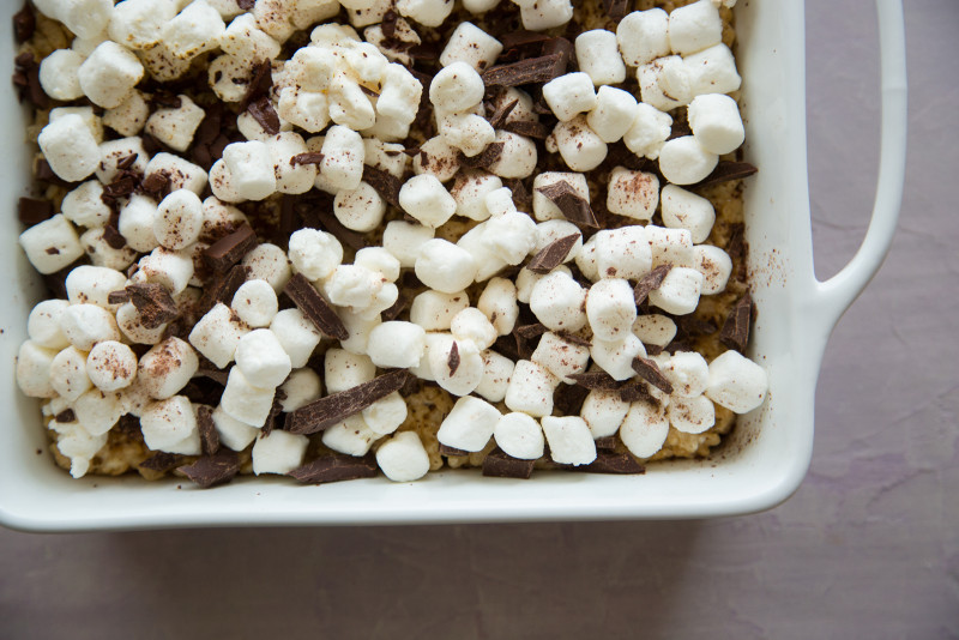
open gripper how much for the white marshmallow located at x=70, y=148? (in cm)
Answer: 1.3 centimeters
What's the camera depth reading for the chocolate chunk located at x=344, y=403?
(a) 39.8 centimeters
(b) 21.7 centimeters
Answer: b
